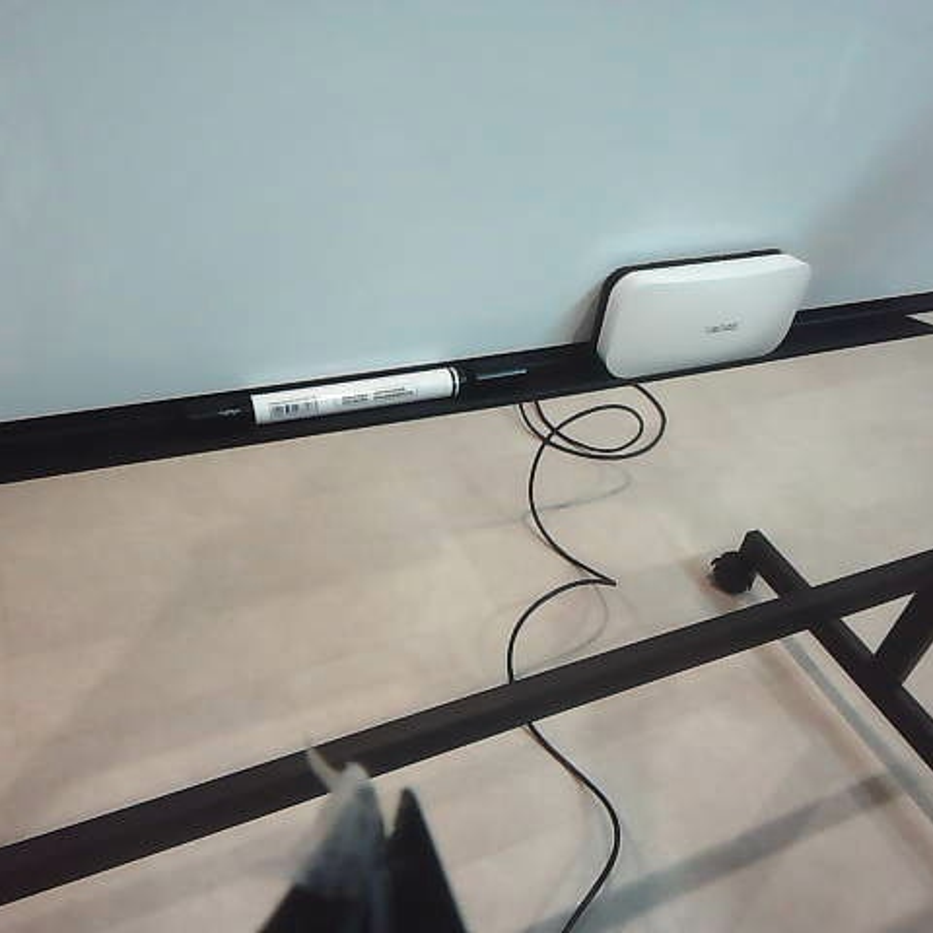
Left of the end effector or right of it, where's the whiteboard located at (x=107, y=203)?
left
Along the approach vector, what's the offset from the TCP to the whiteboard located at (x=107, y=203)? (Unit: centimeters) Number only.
29.4
